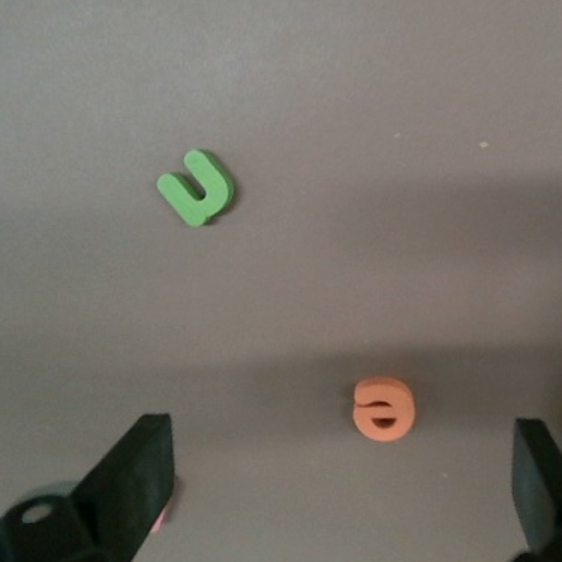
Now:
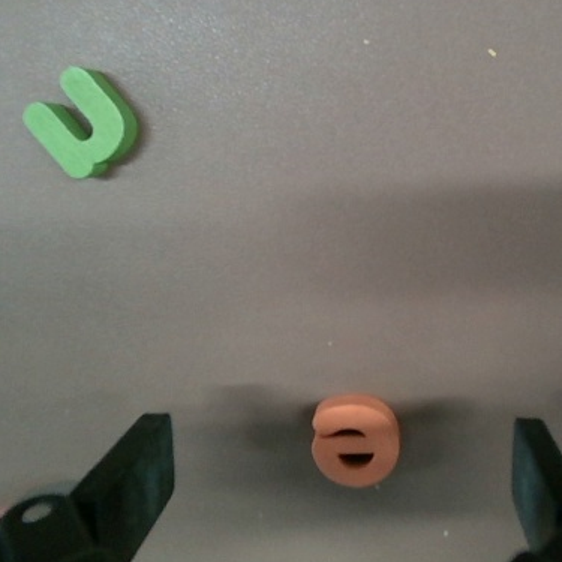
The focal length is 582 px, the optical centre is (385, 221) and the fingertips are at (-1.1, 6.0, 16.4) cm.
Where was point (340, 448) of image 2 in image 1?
[373, 414]
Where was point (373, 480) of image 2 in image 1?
[396, 437]
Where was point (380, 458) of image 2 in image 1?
[401, 421]
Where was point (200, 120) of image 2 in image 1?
[278, 184]
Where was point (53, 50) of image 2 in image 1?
[176, 136]
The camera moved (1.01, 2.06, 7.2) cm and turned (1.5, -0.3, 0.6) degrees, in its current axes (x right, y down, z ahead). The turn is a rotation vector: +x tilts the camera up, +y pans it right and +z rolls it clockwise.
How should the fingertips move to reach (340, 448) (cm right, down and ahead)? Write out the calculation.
Match in image 1: (373, 414)
Lens distortion: small
Without the rotation = (373, 414) rotated by (-1.5, 0.3, -0.6) degrees = (378, 431)
Shift in x = 378 − 340 = 38 px
Pixels from centre = 378 − 385 = -7 px
Depth = (focal length × move right − pixels from centre × move ahead) ÷ shift = (582 × 1.01 − (-7) × 7.2) ÷ 38 = (587.82 − (-50.4)) ÷ 38 = 638.22 ÷ 38 = 16.8 cm
Right of the camera = (x − centre x) × depth ÷ focal length = (340 − 385) × 16.8 ÷ 582 = -1.3 cm
Down from the camera = (y − centre y) × depth ÷ focal length = (448 − 221) × 16.8 ÷ 582 = 6.6 cm
From the fingertips = (right, down, depth) − fingertips = (-1.3, 6.6, 16.8) − (-1.1, 6.0, 16.4) = (-0.2, 0.6, 0.4) cm
Between the fingers? yes
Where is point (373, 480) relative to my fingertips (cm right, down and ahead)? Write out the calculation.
Match in image 1: (396, 437)
Lens distortion: small
Without the rotation = (396, 437) rotated by (-1.5, 0.3, -0.6) degrees = (402, 454)
Shift in x = 402 − 373 = 29 px
Pixels from centre = 402 − 385 = 17 px
Depth = (focal length × move right − pixels from centre × move ahead) ÷ shift = (582 × 1.01 − 17 × 7.2) ÷ 29 = (587.82 − 122.4) ÷ 29 = 465.42 ÷ 29 = 16.0 cm
Right of the camera = (x − centre x) × depth ÷ focal length = (373 − 385) × 16.0 ÷ 582 = -0.3 cm
Down from the camera = (y − centre y) × depth ÷ focal length = (480 − 221) × 16.0 ÷ 582 = 7.1 cm
From the fingertips = (right, down, depth) − fingertips = (-0.3, 7.1, 16.0) − (-1.1, 6.0, 16.4) = (0.8, 1.1, -0.4) cm
Between the fingers? maybe
